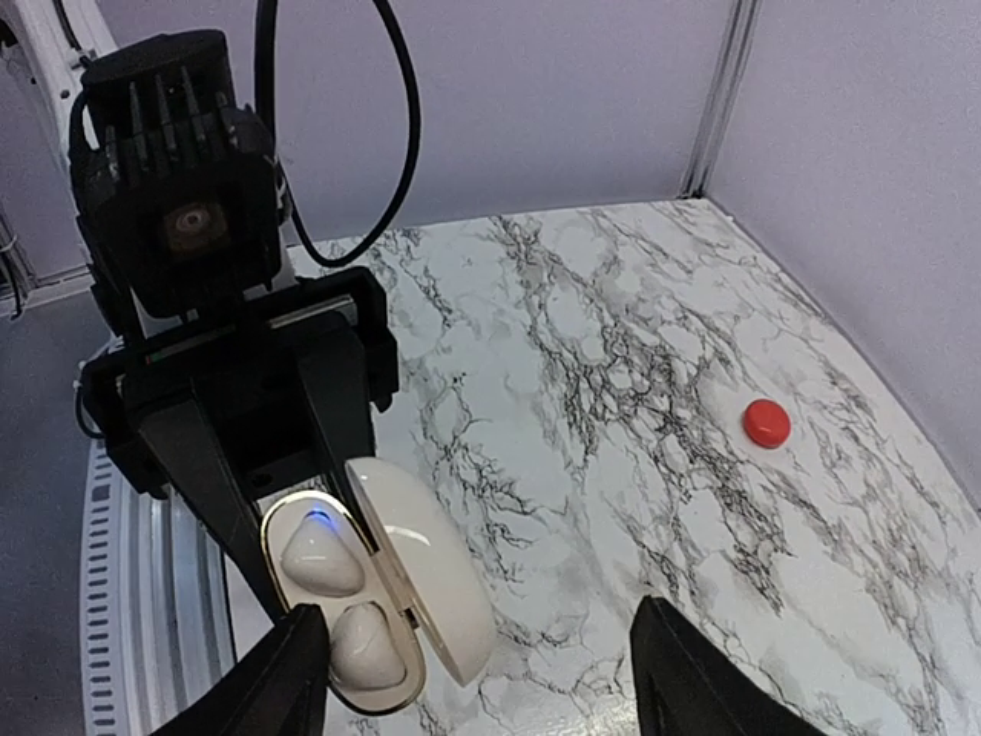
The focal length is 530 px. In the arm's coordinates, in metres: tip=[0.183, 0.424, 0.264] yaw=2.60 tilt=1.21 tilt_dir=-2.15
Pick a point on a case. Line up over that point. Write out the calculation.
Case: at (273, 520)
Where the gripper would land: (483, 632)
Offset right in the image ≈ -0.046 m
Offset up in the image ≈ 0.022 m
Image right, in the arm's axes = (cos(yaw), sin(yaw)) = (cos(2.60), sin(2.60)) = (-0.857, 0.516)
Image up, in the arm's axes = (-sin(yaw), cos(yaw)) = (-0.516, -0.857)
Move = offset right * image right + offset up * image up = -0.046 * (-0.857, 0.516) + 0.022 * (-0.516, -0.857) = (0.028, -0.043) m
Target = tip + move = (0.183, 0.424) + (0.028, -0.043) = (0.211, 0.381) m
Length of the move = sqrt(0.028^2 + (-0.043)^2) = 0.051 m
Lined up to begin with (within 0.02 m)? 0.051 >= 0.02, so no
